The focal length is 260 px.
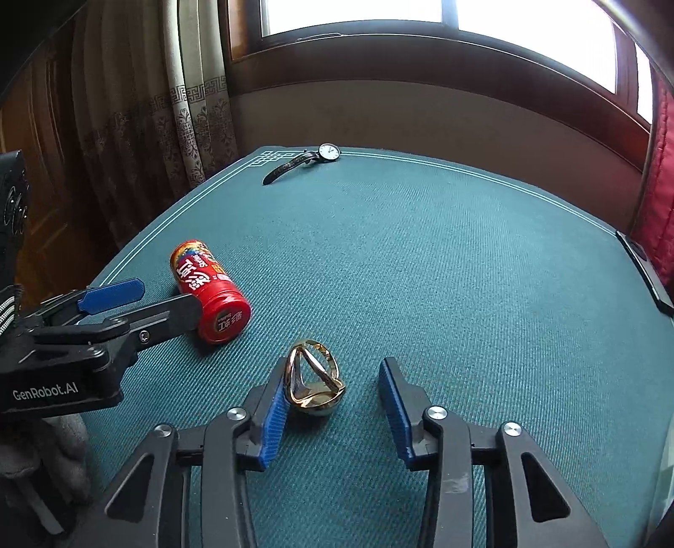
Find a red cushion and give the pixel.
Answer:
(662, 176)

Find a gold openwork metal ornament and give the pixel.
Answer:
(313, 379)

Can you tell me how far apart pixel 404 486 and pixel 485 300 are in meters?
0.12

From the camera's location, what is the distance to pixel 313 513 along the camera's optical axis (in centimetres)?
8.4

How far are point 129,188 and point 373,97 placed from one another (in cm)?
73.8

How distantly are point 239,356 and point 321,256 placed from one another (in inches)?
3.69

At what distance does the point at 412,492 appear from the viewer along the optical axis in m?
0.09

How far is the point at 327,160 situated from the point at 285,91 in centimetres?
35.1

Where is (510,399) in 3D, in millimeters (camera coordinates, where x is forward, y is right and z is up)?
(109, 93, -56)

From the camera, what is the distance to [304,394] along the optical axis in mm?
106

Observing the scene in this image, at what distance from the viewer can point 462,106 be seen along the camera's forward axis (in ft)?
1.20

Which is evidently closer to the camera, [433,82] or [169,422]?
[169,422]

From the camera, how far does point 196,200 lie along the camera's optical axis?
293 millimetres

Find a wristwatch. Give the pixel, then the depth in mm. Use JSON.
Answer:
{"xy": [324, 153], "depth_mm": 325}

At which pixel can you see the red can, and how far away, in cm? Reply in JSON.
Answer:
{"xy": [207, 290], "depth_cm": 13.6}

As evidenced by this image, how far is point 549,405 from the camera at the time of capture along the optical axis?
0.335 ft

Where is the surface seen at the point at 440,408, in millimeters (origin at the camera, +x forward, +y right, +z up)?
(77, 34, -38)

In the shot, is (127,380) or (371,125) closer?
(127,380)

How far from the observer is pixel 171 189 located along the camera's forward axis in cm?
60.8

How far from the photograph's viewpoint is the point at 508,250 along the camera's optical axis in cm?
18.7

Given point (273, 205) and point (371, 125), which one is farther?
point (371, 125)
